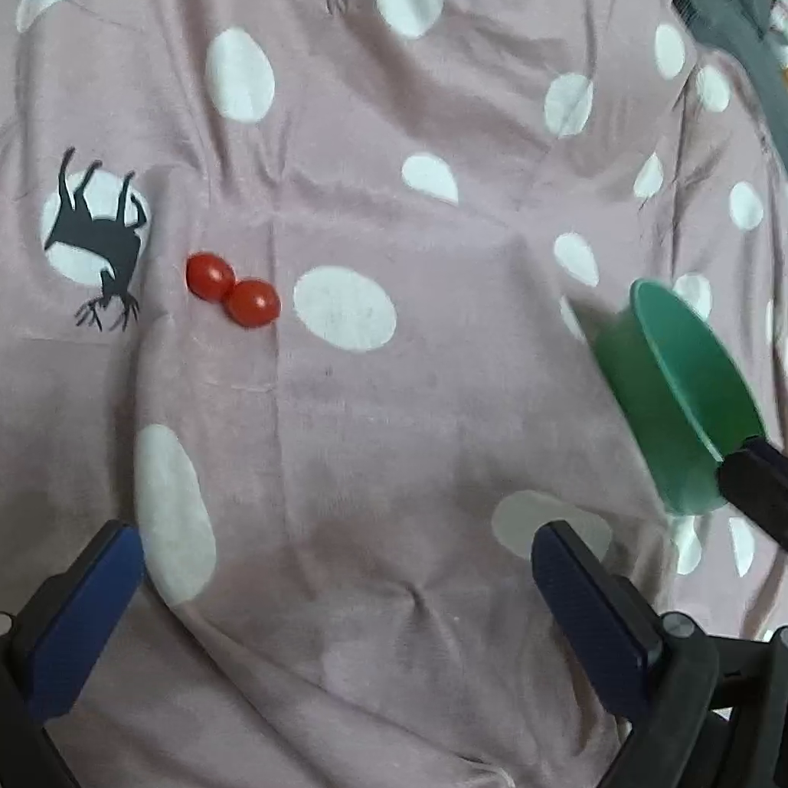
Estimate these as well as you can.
Given the small red tomato at [254, 304] and the pink spotted cloth at [446, 138], return the one closer to the camera. Reply in plain English. -> Of the pink spotted cloth at [446, 138] and the small red tomato at [254, 304], the one nearer the lens is the small red tomato.
Give me the width of the small red tomato at [254, 304], please. No need to be exact. Reply in plain English. -> The small red tomato at [254, 304] is approximately 28 mm in width.
In this picture, how far from the camera is the green bowl at [658, 397]? No need to be exact. Reply in plain English. -> The green bowl at [658, 397] has a depth from the camera of 253 mm.
